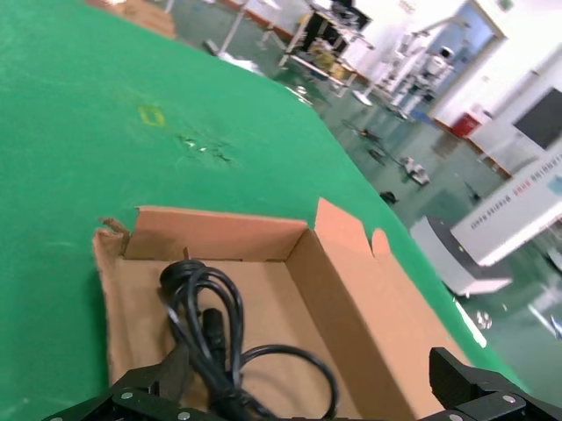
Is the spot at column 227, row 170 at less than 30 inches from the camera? yes
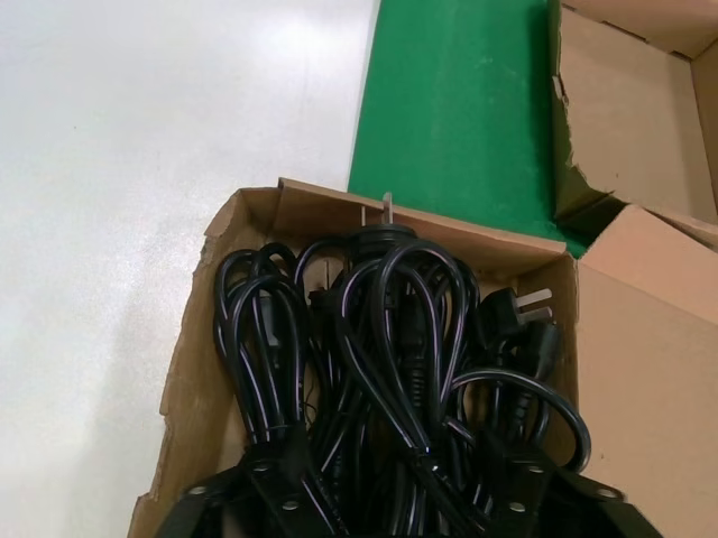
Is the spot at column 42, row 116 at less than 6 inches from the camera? no
